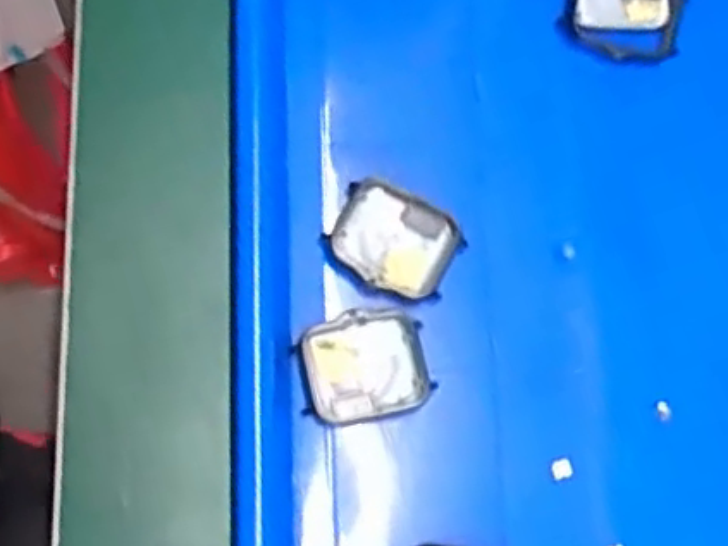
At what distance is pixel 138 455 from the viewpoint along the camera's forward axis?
0.355 meters

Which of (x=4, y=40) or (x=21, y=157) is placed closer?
(x=4, y=40)

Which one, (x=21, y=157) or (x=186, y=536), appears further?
(x=21, y=157)

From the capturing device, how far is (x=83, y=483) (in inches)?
13.76

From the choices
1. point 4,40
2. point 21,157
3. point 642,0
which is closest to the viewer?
point 642,0

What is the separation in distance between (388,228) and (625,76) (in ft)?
0.383

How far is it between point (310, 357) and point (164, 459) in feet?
0.214

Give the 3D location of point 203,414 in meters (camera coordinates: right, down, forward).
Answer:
(-0.059, 0.052, 0.362)

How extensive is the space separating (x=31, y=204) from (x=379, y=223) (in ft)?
1.753

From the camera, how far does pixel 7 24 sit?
691 mm

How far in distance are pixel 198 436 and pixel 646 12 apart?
24.4cm

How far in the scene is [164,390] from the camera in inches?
14.18

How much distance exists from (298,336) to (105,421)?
0.077m

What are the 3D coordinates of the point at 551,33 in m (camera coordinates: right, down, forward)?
(0.074, -0.096, 0.408)

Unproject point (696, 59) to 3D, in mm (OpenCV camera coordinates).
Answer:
(129, -84, 408)

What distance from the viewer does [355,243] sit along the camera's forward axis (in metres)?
0.372

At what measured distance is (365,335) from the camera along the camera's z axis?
0.367 metres

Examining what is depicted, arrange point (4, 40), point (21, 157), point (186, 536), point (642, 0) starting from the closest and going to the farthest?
point (186, 536)
point (642, 0)
point (4, 40)
point (21, 157)

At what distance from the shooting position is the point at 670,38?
16.13 inches

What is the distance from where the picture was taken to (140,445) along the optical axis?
356 millimetres

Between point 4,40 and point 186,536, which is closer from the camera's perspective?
point 186,536

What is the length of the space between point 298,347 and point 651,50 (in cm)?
18.6

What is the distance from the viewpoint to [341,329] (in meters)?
0.366
